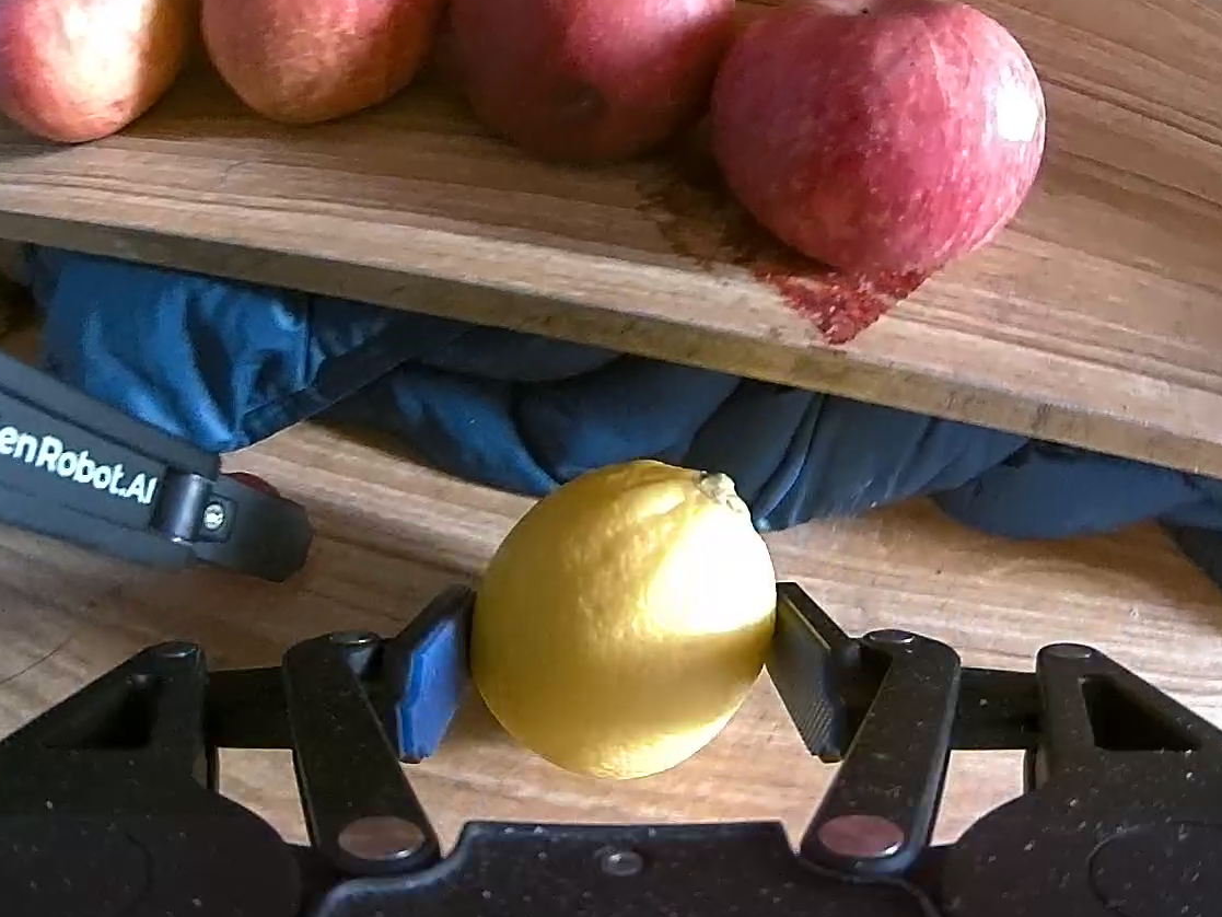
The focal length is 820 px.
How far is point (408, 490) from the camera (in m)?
0.203
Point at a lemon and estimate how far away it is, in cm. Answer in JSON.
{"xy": [627, 601], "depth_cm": 11.4}
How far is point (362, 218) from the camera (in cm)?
16.9
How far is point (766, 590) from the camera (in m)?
0.124
